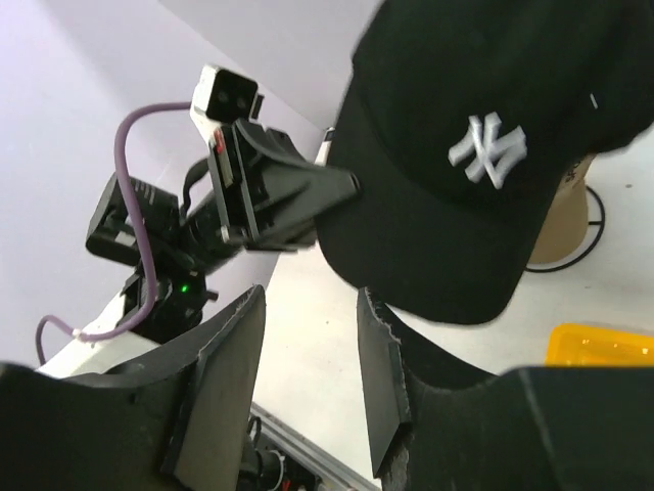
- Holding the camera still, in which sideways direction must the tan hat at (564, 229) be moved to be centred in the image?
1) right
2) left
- 2) left
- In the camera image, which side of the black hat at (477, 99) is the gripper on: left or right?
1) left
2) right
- 1) left
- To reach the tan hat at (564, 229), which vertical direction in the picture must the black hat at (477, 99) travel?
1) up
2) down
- 2) down
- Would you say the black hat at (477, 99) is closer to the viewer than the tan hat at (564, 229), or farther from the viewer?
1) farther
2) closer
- 2) closer
